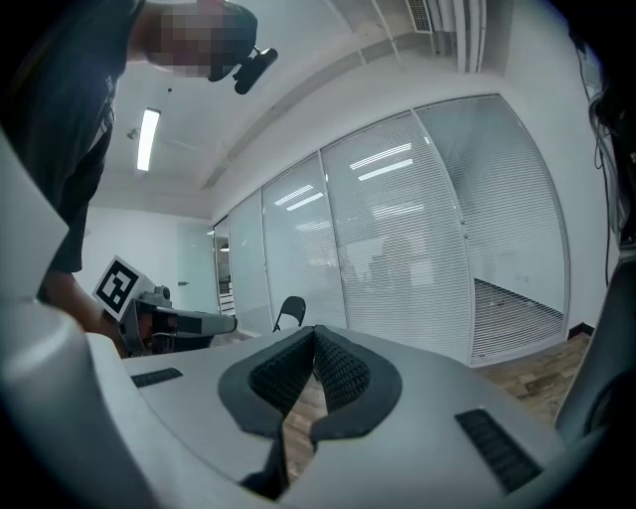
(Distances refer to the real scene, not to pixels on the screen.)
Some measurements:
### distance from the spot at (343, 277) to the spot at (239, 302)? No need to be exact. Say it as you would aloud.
two hundred eleven centimetres

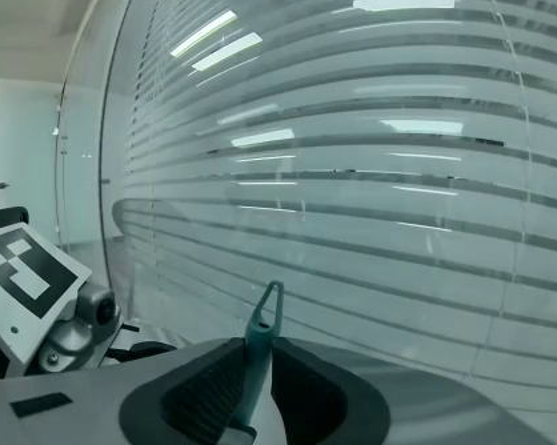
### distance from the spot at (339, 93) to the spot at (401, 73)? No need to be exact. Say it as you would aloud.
four centimetres

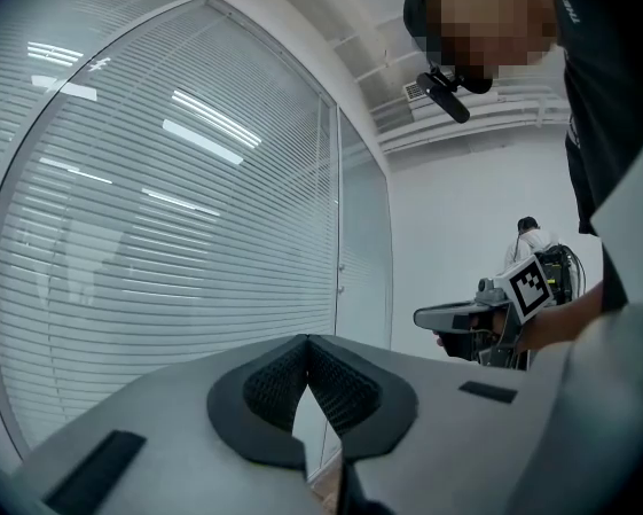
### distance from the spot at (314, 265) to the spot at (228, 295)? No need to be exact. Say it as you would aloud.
thirty-six centimetres

